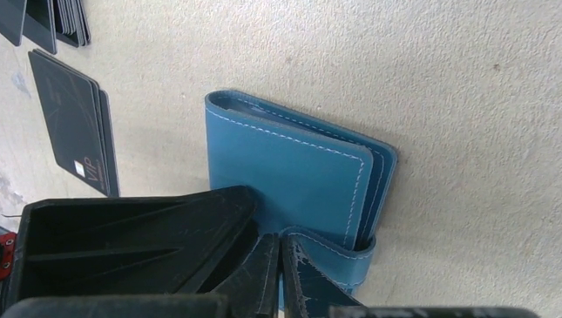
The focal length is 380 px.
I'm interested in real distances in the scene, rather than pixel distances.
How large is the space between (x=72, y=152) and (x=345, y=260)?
0.667ft

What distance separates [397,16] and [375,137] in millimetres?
41

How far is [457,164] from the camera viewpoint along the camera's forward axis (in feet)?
0.413

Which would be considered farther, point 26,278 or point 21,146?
point 21,146

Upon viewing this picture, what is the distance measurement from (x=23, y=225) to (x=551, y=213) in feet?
0.552

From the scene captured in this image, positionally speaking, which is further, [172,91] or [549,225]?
[172,91]

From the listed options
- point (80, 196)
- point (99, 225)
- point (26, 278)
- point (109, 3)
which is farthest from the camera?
point (80, 196)

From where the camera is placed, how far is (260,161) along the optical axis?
0.148 metres

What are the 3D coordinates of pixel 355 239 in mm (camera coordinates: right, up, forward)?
(29, -31, 143)

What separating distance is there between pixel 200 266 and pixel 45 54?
0.172m

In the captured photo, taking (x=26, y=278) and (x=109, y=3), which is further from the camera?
(x=109, y=3)

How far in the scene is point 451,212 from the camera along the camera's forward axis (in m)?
0.134

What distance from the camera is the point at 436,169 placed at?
0.428ft

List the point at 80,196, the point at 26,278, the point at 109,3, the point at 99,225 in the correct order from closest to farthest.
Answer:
the point at 26,278
the point at 99,225
the point at 109,3
the point at 80,196

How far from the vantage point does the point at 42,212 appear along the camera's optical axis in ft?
0.414

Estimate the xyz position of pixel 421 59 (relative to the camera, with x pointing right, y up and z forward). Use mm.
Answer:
(43, 31, 118)

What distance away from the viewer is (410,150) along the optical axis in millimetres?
132

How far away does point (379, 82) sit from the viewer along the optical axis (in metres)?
0.128

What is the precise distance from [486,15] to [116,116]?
0.609 feet

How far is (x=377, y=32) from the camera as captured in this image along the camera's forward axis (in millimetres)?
121

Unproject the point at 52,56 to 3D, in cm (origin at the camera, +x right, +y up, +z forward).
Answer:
(-13.0, 5.9, 22.0)

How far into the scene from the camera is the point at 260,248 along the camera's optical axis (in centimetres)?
12.0
